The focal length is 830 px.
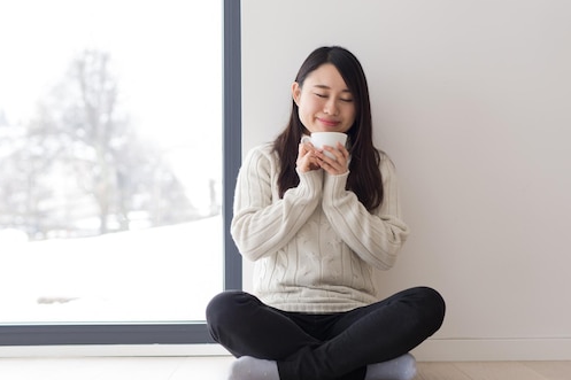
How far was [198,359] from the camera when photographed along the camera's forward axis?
231cm

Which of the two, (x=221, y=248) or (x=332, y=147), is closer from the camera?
(x=332, y=147)

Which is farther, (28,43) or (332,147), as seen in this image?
(28,43)

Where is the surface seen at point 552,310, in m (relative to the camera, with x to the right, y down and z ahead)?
(0.74, 0.34, 2.33)

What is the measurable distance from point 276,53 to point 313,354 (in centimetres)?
89

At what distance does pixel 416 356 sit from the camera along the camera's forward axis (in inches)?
90.8

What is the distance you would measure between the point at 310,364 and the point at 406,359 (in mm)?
220

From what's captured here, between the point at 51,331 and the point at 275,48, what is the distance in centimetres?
104

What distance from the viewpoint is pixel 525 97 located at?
2.36 metres

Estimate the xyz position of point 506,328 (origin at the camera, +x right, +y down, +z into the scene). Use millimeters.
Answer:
(613, 387, 2322)

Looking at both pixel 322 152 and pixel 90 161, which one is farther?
pixel 90 161

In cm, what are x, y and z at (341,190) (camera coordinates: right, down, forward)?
(14, 0, 206)

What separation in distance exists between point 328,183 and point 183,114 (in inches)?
25.6

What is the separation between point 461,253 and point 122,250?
101 centimetres

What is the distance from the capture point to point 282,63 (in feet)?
7.68

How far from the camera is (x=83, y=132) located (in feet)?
8.30

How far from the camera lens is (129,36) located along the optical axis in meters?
2.52

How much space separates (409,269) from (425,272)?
5 centimetres

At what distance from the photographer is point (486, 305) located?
2.33 metres

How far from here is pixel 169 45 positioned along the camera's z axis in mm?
2512

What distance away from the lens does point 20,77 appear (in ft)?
8.33
